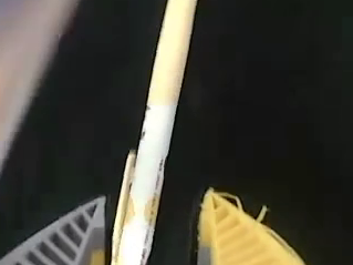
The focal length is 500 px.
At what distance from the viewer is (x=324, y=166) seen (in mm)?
183

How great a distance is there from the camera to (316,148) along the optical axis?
7.28 inches

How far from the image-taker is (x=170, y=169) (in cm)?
19.6

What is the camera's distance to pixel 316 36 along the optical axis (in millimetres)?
193

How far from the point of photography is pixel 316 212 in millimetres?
181

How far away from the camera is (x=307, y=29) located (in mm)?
194

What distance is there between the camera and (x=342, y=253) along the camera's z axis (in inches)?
6.92

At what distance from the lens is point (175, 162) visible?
19.6cm

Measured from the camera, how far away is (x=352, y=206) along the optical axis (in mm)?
178
